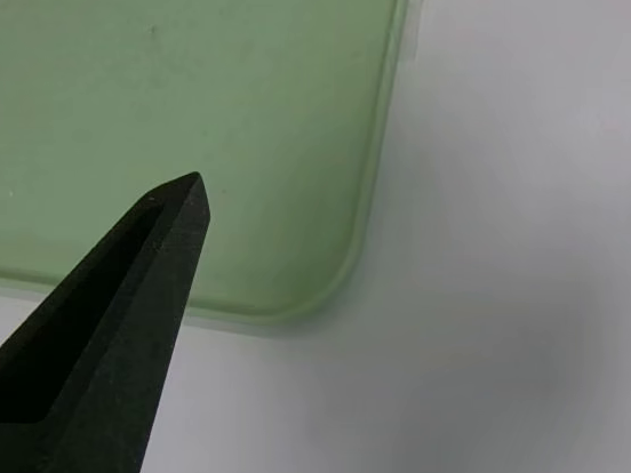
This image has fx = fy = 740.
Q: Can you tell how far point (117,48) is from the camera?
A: around 32.5 centimeters
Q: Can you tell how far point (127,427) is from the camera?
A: around 9.1 centimeters
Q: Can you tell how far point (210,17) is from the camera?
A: around 31.6 centimeters
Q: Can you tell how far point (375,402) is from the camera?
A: around 25.5 centimeters
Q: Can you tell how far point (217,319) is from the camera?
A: around 27.9 centimeters
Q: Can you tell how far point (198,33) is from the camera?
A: around 31.5 centimeters
